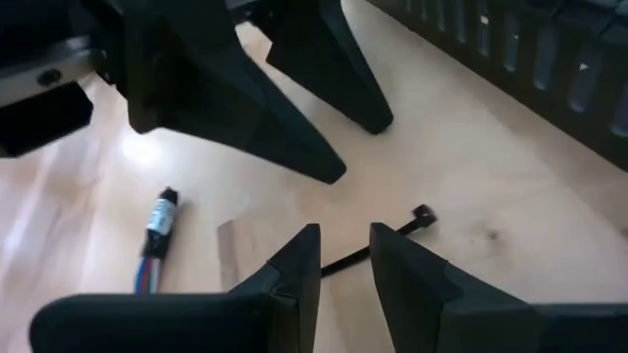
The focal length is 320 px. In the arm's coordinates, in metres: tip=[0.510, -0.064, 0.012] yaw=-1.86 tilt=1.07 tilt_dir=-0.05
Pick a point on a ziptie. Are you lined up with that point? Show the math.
Ziptie: at (347, 262)
Going straight down, the gripper lands at: (358, 248)
Error right in the picture ≈ -0.005 m
Error up in the picture ≈ -0.006 m
Picture right, in the arm's axes = (cos(yaw), sin(yaw)) = (cos(-1.86), sin(-1.86)) = (-0.285, -0.958)
Picture up, in the arm's axes = (-sin(yaw), cos(yaw)) = (0.958, -0.285)
Move = error right × picture right + error up × picture up = -0.005 × (-0.285, -0.958) + (-0.006) × (0.958, -0.285) = (-0.004, 0.006) m
Goal = tip + move = (0.510, -0.064) + (-0.004, 0.006) = (0.506, -0.058) m
Length of the move = √((-0.004)² + 0.006²) = 0.007 m
Lined up (within 0.02 m)? 0.007 < 0.02, so yes
